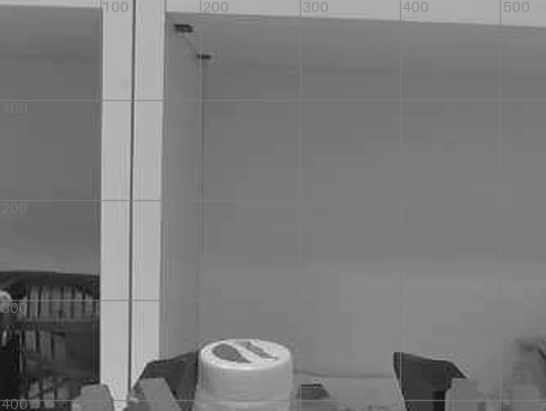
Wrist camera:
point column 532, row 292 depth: 653 millimeters.
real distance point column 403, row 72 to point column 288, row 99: 114 millimeters.
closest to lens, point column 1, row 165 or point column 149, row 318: Point column 149, row 318.
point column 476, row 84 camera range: 630 millimeters.
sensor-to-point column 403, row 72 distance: 628 millimeters.
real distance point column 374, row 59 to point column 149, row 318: 295 millimeters.
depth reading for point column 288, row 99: 631 millimeters.
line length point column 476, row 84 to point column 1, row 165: 476 millimeters.
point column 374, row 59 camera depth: 552 millimeters.
